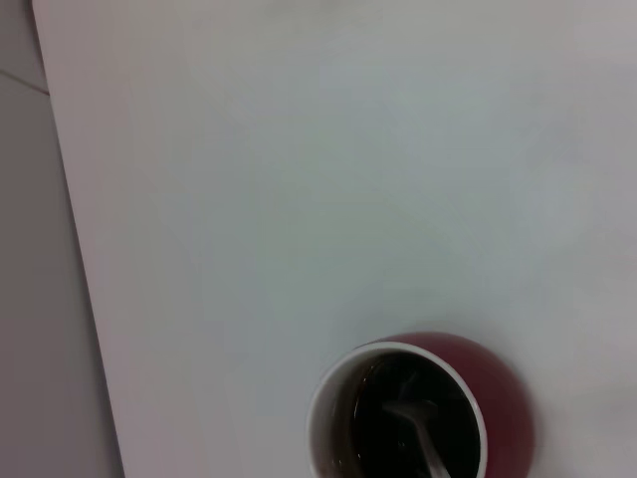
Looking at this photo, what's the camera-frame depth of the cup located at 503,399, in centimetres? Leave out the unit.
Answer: 31.2
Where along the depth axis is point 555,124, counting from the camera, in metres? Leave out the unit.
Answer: 0.323
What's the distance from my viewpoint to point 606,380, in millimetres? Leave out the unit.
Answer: 291
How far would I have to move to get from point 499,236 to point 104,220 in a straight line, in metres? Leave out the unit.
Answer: 0.305
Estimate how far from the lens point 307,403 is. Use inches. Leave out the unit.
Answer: 14.4
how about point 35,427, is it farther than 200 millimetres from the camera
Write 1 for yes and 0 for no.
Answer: 1
